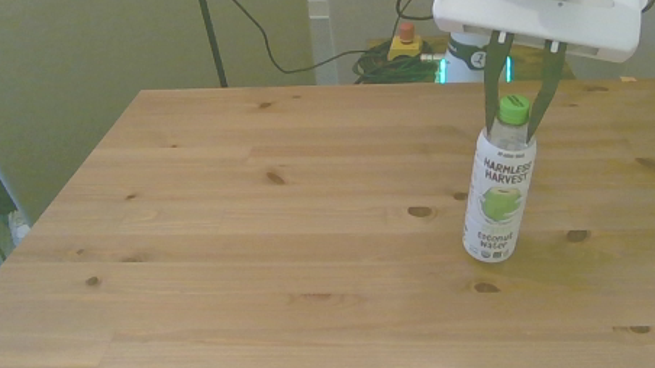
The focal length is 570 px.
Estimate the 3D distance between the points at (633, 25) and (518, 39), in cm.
10.9
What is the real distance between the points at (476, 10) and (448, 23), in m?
0.032
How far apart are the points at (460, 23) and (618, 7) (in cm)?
14.9
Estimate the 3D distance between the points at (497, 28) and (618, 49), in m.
0.114
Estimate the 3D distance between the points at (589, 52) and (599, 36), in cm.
3.0
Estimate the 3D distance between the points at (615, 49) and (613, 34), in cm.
1.5
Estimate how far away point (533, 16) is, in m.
0.550
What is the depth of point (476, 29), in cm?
58.9
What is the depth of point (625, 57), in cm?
54.5
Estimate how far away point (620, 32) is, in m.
0.530
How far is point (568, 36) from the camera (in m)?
0.539
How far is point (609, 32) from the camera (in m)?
0.532
